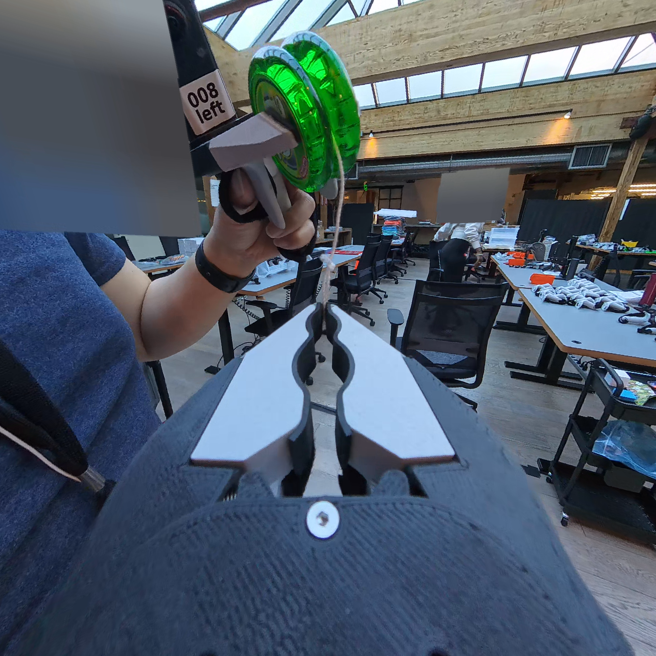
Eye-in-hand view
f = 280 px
Q1. is the spot at pixel x=630, y=14 more distant from the lens than the wood floor at x=515, y=419
Yes or no?
A1. yes

Q2. is the yoyo at x=305, y=113 more distant from the lens than the person at x=458, y=245
Yes or no?
A2. no

Q3. is the spot at pixel x=137, y=305 more distant from the lens than the black cart at x=616, y=408
Yes or no?
A3. no

Q4. is the spot at pixel x=500, y=363 more distant from the lens than the spot at pixel x=569, y=491
Yes or no?
A4. yes

Q5. is the spot at pixel x=233, y=456 more distant from the lens than the spot at pixel x=311, y=357
Yes or no?
A5. no

Q6. Quick one: depth of the spot at pixel x=511, y=397?
A6. 7.0 feet

